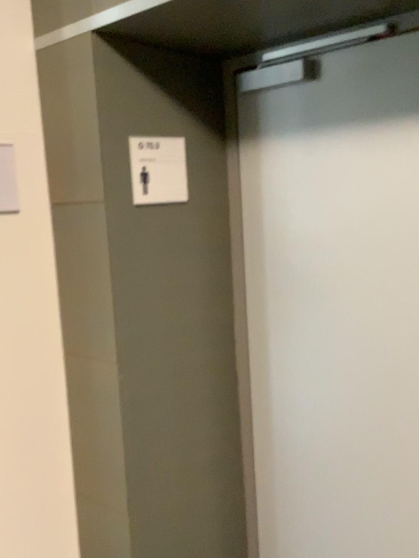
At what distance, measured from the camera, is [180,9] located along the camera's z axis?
175 cm

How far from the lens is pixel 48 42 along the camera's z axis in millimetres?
2083

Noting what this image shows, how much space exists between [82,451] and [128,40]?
4.53ft

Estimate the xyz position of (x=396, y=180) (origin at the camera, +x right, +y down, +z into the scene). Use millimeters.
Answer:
(523, -276, 1844)

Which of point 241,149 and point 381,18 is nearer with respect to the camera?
point 381,18

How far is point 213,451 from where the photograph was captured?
2328 mm

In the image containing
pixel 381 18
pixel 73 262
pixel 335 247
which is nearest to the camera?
pixel 381 18

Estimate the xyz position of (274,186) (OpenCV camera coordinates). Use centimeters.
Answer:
(21, -31, 217)

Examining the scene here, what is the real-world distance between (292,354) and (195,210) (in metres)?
0.58

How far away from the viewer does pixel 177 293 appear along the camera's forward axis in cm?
218

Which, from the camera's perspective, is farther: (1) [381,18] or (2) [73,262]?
(2) [73,262]

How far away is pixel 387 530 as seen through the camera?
6.65ft

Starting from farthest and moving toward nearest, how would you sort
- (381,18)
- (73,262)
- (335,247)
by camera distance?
(73,262) → (335,247) → (381,18)

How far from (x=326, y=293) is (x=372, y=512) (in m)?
0.70

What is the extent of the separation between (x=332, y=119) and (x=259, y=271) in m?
0.58

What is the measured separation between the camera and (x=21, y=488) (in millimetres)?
2177

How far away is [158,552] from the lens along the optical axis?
7.19ft

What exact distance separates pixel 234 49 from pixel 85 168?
0.61 m

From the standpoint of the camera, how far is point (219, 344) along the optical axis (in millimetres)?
2312

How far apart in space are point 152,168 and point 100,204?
214 millimetres

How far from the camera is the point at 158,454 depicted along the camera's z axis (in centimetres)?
217

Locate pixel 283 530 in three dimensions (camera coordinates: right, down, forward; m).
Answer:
(0.26, 0.90, 2.34)
